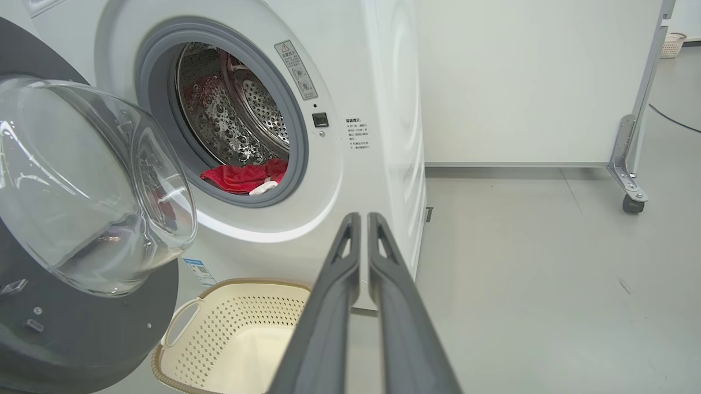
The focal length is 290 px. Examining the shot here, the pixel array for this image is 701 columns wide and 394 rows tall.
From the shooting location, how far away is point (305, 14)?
13.57 inches

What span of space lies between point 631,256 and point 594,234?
9.4 centimetres

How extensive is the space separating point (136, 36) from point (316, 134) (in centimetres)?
31.5

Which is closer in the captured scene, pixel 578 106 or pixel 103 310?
pixel 103 310

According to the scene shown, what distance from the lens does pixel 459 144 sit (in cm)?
95.1

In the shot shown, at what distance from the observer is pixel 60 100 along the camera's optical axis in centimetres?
30.6

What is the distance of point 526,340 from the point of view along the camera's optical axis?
20.44 inches

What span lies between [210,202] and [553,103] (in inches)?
37.19

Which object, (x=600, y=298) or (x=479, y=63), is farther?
(x=479, y=63)

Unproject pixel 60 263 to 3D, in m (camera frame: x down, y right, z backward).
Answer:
(0.064, -0.282, -0.263)

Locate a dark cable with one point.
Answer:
(685,124)

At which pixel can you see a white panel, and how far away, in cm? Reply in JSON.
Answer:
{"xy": [531, 74], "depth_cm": 79.2}

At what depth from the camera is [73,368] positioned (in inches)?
9.29

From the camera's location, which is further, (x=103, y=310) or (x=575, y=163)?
(x=575, y=163)

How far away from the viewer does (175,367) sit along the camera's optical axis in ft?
1.658

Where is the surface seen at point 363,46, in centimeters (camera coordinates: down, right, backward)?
(-18.0, 1.5, -34.9)

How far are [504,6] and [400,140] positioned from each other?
55.4 cm

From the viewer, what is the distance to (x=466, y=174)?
1108 mm

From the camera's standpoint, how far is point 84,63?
0.469m
